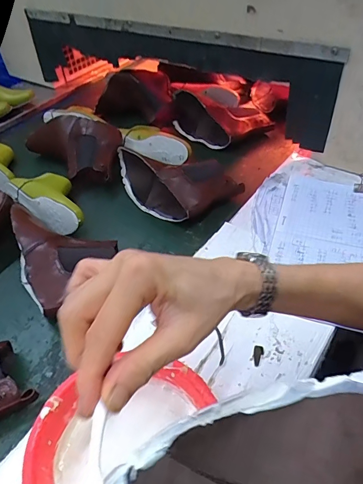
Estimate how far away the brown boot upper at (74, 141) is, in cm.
87.5
